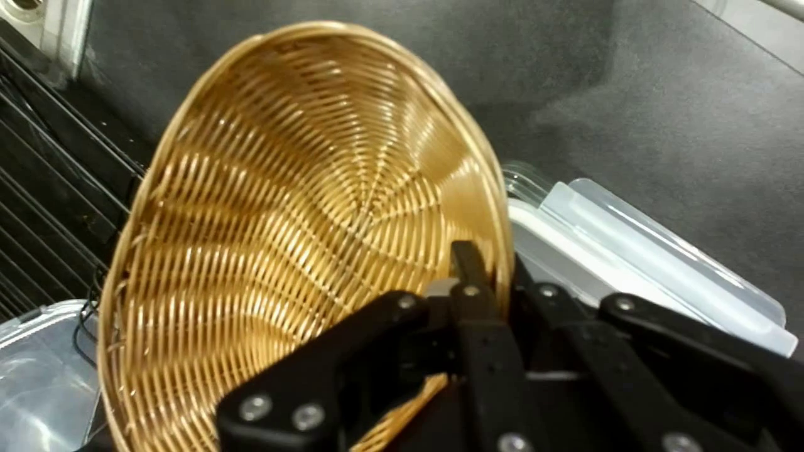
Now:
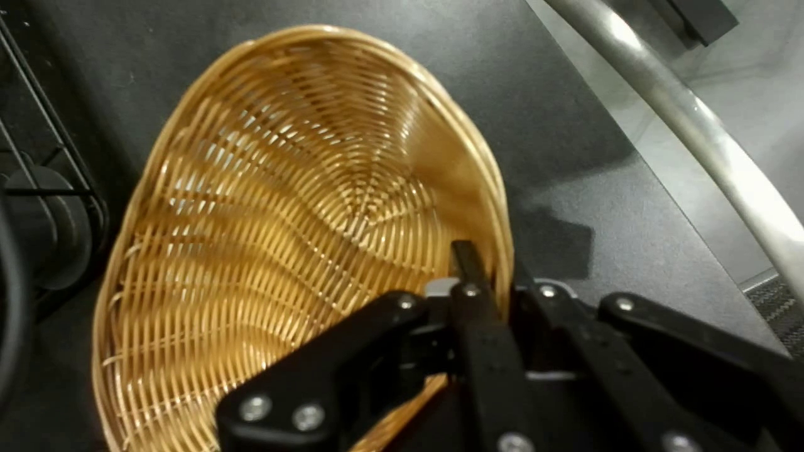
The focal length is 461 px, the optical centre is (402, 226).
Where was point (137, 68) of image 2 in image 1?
hidden
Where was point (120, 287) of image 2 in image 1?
moved
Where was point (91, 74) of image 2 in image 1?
hidden
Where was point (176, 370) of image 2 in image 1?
moved
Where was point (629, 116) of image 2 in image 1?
out of view
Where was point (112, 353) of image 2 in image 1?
moved
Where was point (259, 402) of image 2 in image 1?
on the gripper
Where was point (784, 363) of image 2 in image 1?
on the gripper
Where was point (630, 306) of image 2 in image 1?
on the gripper
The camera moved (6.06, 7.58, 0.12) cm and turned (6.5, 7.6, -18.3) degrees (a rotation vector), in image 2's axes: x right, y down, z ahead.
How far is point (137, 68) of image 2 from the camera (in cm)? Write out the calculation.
Match in image 1: hidden, so can't triangulate
Depth by eye ≈ 33.3 cm
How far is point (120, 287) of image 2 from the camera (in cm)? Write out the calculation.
Match in image 1: it moved, so can't triangulate
Depth by eye ≈ 19.7 cm
